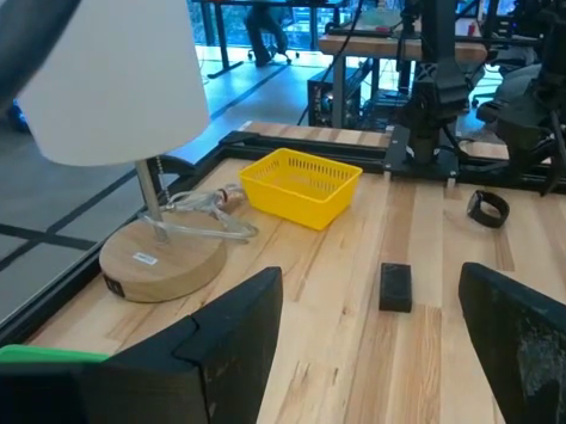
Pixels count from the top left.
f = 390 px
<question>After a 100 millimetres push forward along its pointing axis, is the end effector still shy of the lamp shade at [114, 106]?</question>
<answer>yes</answer>
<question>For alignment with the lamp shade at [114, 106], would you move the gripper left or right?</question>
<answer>To reach the lamp shade at [114, 106], the hand has to go left.</answer>
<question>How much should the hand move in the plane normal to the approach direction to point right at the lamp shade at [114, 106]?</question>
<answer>The in-plane displacement from the gripper axis to the lamp shade at [114, 106] amounts to 198 millimetres left and 29 millimetres up.</answer>
